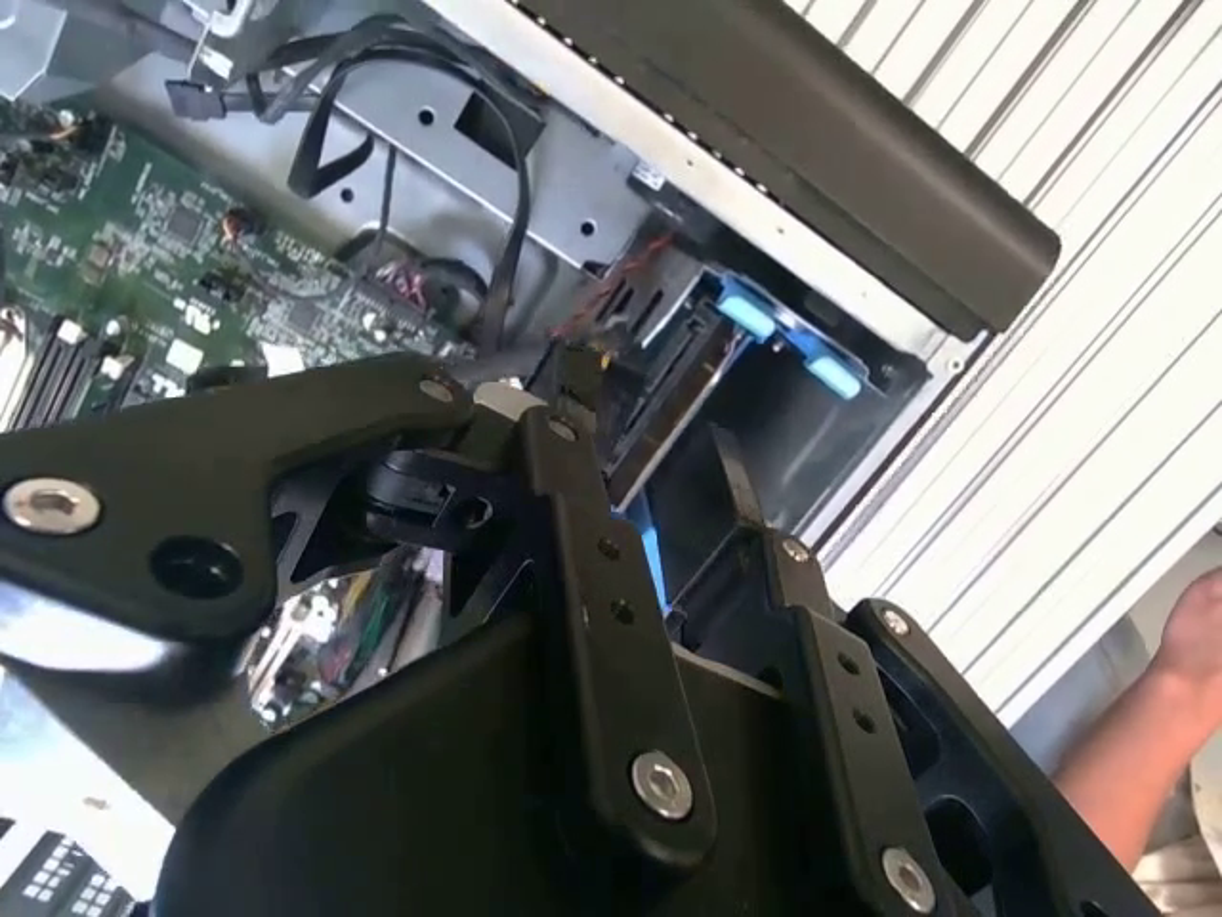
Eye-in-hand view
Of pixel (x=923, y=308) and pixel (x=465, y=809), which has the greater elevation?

Pixel (x=465, y=809)

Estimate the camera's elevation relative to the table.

353mm

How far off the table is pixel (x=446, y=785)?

303mm

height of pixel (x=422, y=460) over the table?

255mm

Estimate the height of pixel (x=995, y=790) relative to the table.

284mm

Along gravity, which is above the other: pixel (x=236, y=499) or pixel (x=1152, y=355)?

Pixel (x=236, y=499)

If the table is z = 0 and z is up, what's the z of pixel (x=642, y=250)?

88mm

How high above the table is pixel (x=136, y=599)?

299mm

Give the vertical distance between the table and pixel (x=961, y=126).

0mm

